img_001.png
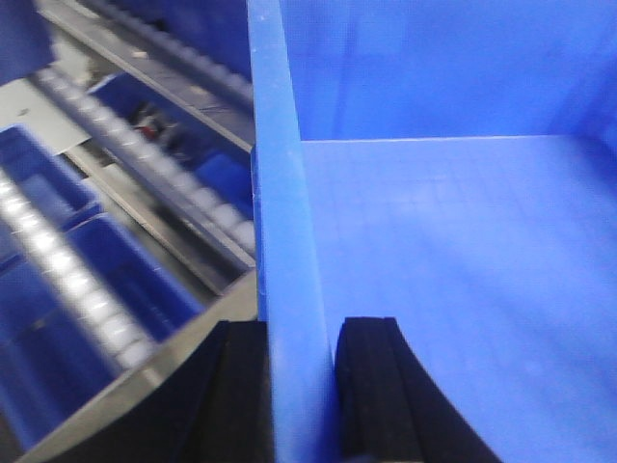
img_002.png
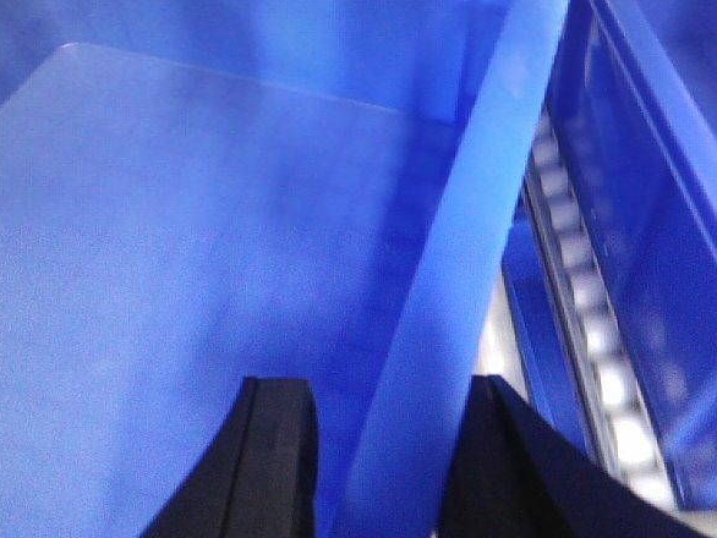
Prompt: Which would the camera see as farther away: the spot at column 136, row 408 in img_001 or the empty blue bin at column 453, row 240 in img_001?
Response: the empty blue bin at column 453, row 240 in img_001

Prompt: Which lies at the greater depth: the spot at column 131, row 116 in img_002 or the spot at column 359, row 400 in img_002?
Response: the spot at column 131, row 116 in img_002

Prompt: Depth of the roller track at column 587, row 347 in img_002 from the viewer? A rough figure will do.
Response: 0.41 meters

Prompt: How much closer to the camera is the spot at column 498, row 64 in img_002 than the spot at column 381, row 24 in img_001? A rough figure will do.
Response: 0.12 meters

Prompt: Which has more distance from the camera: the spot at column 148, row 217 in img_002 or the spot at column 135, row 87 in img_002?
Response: the spot at column 135, row 87 in img_002

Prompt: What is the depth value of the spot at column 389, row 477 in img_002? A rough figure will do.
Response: 0.10 meters

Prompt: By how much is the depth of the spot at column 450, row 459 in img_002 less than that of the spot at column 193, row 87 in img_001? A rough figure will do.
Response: 0.56 meters

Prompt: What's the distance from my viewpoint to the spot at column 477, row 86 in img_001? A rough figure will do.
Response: 0.35 meters

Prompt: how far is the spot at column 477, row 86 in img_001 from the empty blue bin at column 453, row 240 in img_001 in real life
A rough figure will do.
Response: 0.12 meters

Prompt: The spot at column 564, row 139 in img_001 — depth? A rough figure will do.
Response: 0.41 meters

